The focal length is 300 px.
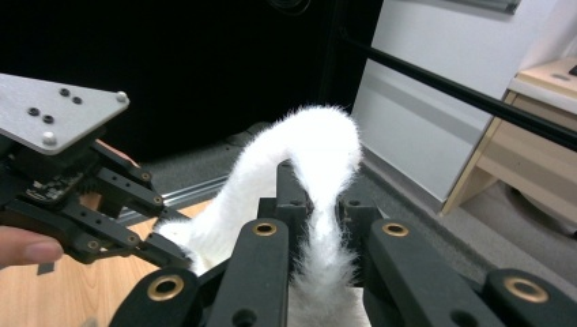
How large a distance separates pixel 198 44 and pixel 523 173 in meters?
1.47

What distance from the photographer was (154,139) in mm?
1513

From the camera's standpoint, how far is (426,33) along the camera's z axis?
127.5cm

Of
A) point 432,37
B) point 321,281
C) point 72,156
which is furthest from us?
point 432,37

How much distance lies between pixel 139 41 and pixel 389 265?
138.9 centimetres

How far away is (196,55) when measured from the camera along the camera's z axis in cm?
136.5

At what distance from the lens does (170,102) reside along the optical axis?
4.723 feet

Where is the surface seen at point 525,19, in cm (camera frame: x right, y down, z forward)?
(80.0, -48.2, 98.7)

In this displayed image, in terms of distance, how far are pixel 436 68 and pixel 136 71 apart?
4.253 feet

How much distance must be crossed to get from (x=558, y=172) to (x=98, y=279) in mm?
1421

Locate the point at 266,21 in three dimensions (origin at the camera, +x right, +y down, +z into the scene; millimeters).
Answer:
(-107, -696, 1445)

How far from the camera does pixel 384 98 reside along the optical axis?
5.183 feet

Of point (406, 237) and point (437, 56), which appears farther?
point (437, 56)

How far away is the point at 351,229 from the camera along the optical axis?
83mm

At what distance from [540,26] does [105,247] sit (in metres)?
1.32

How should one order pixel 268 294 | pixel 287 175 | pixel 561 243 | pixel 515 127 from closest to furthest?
pixel 268 294 → pixel 287 175 → pixel 515 127 → pixel 561 243

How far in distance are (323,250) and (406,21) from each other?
4.979ft

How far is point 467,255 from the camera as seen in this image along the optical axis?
4.280 ft

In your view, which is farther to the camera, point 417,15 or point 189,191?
point 189,191

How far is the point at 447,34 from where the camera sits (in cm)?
120.7

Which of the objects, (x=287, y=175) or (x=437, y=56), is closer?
(x=287, y=175)

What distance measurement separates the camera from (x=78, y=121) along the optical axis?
151mm

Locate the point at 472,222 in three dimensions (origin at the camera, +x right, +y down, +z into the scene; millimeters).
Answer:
(922, 297, 1466)
